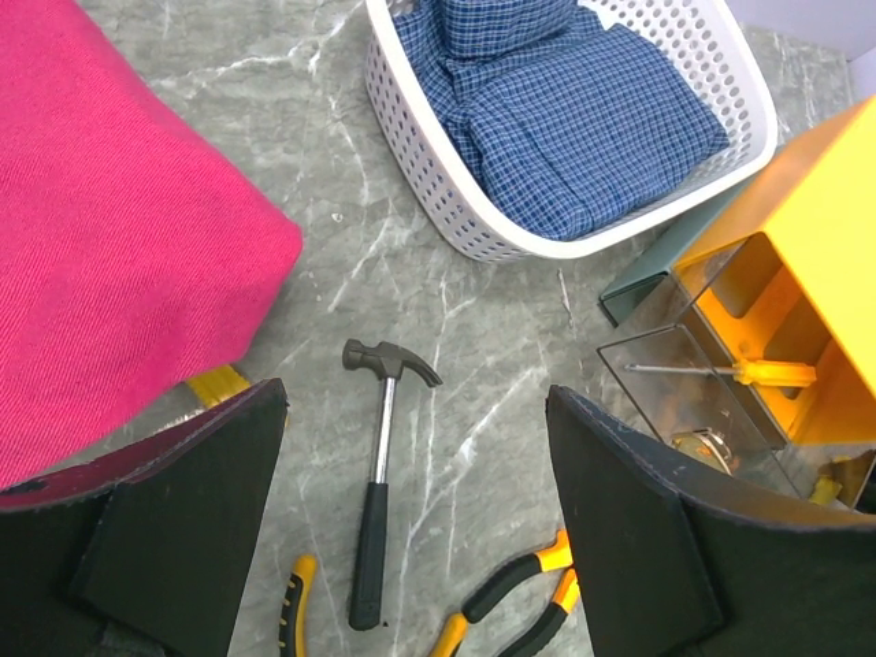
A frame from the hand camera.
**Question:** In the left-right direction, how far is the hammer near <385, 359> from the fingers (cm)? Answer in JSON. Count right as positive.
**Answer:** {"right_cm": -2.8}

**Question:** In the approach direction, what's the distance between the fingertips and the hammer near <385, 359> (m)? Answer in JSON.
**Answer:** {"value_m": 0.120}

